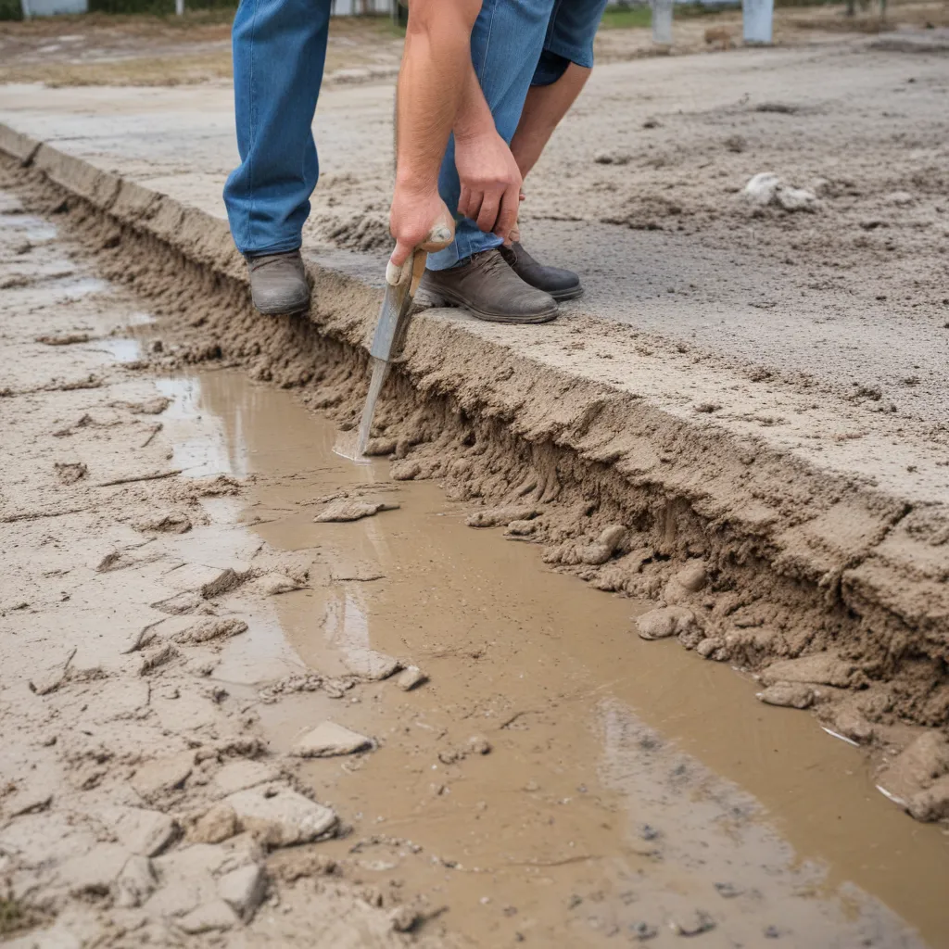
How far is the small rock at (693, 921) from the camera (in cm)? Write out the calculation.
Endpoints: (673, 932), (711, 916)
Physical size ≈ 4.8 cm
Size in the image = √((711 − 673)² + (932 − 916)²) = 41 px
Focal length ≈ 1140 px
Depth = focal length × physical size ÷ size in the image = 1140 × 4.8 ÷ 41 = 133.5 cm
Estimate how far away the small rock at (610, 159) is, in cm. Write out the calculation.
Endpoints: (594, 159), (629, 160)
Physical size ≈ 15.7 cm
Size in the image = √((629 − 594)² + (160 − 159)²) = 35 px
Depth = focal length × physical size ÷ size in the image = 1140 × 15.7 ÷ 35 = 511.4 cm
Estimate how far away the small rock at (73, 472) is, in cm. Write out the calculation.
Endpoints: (55, 472), (88, 472)
Physical size ≈ 7.3 cm
Size in the image = 88 − 55 = 33 px
Depth = focal length × physical size ÷ size in the image = 1140 × 7.3 ÷ 33 = 252.2 cm
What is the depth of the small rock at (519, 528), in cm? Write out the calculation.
Endpoints: (506, 528), (537, 528)
Physical size ≈ 6.2 cm
Size in the image = 537 − 506 = 31 px
Depth = focal length × physical size ÷ size in the image = 1140 × 6.2 ÷ 31 = 228.0 cm
